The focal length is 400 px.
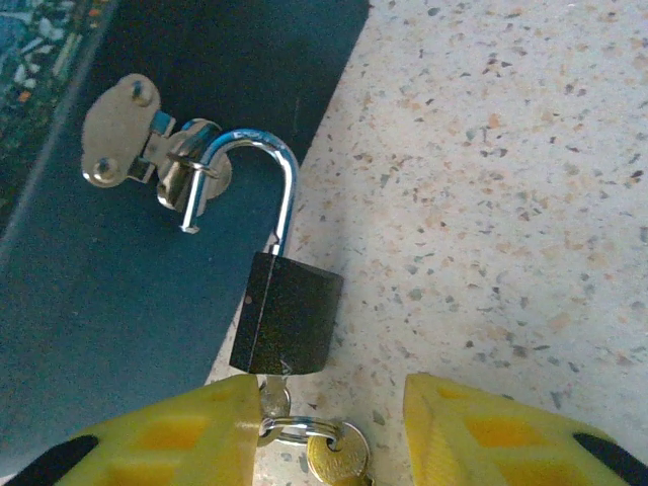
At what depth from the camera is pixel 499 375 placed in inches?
3.83

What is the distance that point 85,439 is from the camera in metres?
0.064

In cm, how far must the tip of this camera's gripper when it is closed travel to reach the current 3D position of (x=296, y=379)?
2.9

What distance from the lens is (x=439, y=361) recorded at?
0.104 meters

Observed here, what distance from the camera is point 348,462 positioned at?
0.107 metres

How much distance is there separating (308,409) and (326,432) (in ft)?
0.034

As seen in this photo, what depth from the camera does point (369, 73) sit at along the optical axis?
0.428 ft

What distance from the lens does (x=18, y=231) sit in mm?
67

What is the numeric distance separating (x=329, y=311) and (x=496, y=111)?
0.073 m

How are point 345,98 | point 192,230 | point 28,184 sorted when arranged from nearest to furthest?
1. point 28,184
2. point 192,230
3. point 345,98

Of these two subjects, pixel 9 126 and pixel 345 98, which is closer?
pixel 9 126

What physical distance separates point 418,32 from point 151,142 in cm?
9.2

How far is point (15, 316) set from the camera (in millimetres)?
72

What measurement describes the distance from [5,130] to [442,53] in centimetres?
11.3

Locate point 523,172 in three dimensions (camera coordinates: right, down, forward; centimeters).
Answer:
(5.2, -2.0, 10.4)

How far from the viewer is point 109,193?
0.258 ft

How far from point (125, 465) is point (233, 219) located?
0.225 feet

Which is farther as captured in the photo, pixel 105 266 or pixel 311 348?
pixel 311 348

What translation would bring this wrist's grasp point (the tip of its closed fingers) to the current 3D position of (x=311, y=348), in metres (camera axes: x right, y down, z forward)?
(-0.005, -0.007, 0.013)

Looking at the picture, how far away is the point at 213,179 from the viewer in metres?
0.094

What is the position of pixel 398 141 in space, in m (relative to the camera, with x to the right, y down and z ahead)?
(0.022, -0.032, 0.121)

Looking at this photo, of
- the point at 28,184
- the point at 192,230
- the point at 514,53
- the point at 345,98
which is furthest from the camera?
the point at 345,98

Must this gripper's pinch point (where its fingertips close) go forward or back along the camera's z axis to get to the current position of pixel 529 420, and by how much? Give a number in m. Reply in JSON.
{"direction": "back", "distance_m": 0.026}

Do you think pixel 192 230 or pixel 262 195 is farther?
pixel 262 195

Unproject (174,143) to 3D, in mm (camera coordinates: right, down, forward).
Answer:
(-32, -22, 84)

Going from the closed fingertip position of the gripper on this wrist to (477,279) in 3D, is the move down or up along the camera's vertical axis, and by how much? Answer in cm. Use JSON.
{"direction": "up", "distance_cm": 2.6}

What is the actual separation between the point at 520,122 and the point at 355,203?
0.167 ft
